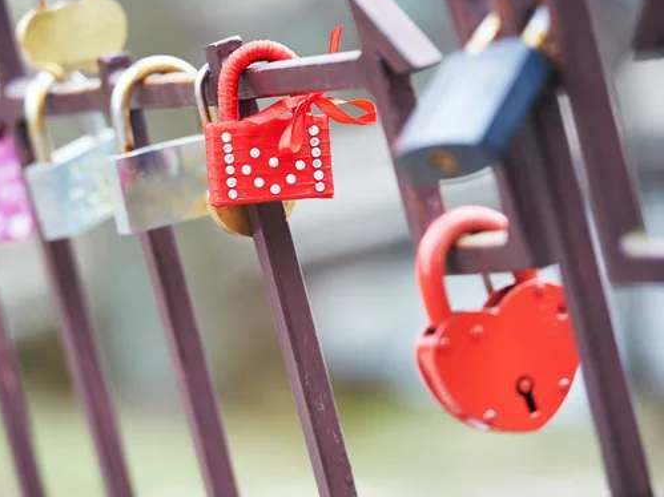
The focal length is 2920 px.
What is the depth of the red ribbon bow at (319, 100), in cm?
130.3
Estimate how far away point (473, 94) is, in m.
1.191
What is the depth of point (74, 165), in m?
1.511
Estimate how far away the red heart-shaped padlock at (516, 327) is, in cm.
130.7
